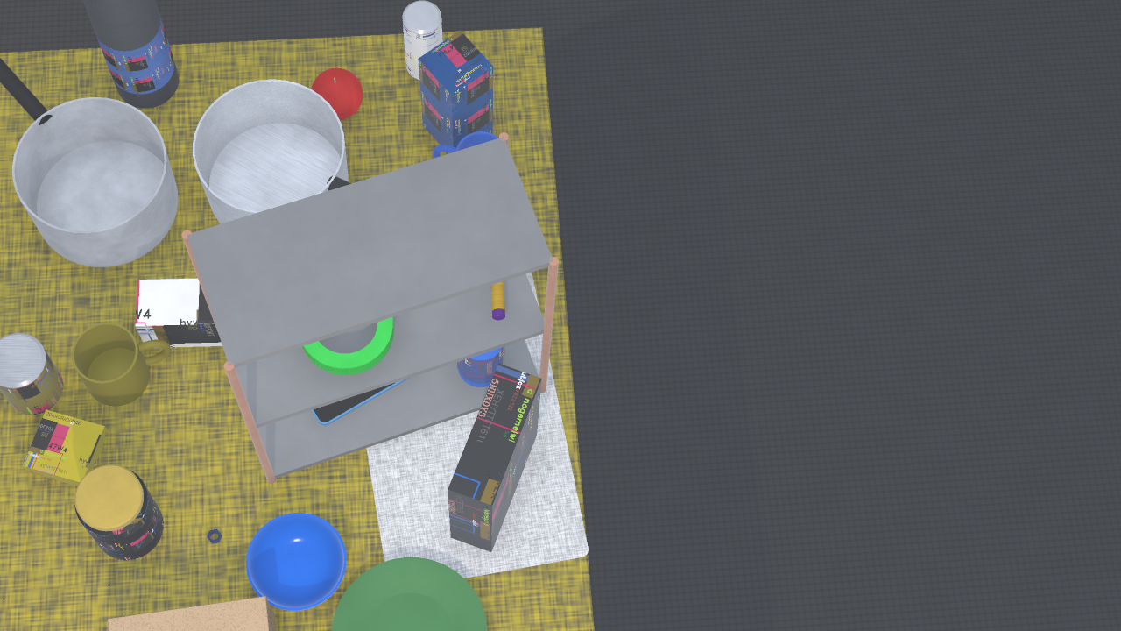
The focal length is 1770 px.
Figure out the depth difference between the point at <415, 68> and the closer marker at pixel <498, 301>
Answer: 34 cm farther.
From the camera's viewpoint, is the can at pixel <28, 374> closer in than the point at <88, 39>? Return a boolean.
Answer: True
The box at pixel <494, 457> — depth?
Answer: The camera is 209 cm from the box at pixel <494, 457>.
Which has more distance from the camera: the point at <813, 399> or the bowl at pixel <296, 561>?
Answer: The point at <813, 399> is further.
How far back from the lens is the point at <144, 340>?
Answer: Around 233 cm.
